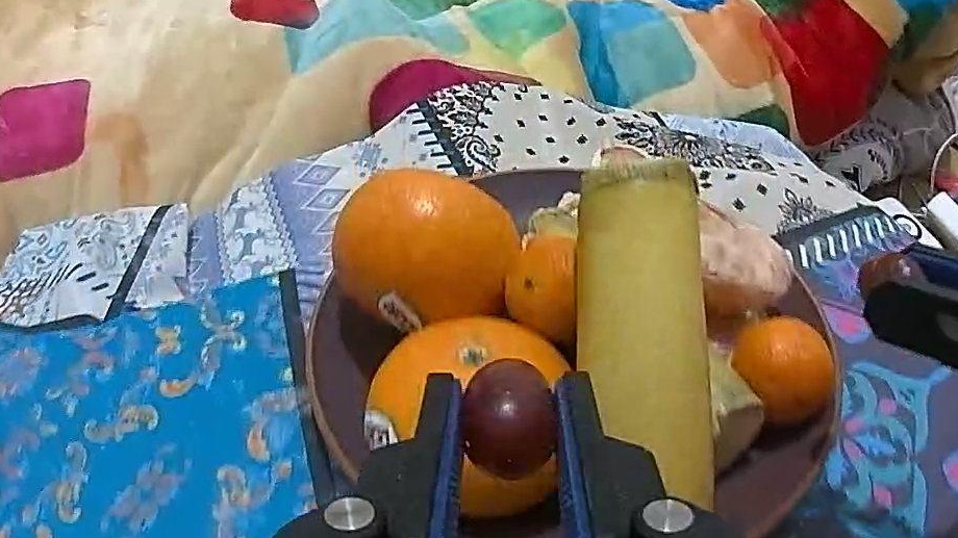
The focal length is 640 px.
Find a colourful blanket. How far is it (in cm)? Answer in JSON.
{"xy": [96, 59], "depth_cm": 42.4}
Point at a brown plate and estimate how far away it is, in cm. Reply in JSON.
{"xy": [351, 341], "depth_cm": 22.4}
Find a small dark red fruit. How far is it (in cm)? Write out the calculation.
Position in the image: (507, 421)
Endpoints: (509, 359), (509, 478)
Span in the image = 478 - 359 = 119 px
Physical span ≈ 2.3 cm
Depth = focal length × physical span / span in the image = 640 × 2.3 / 119 = 12.4 cm
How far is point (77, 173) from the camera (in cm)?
37.2
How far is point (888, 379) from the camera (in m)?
0.236
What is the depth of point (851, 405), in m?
0.226
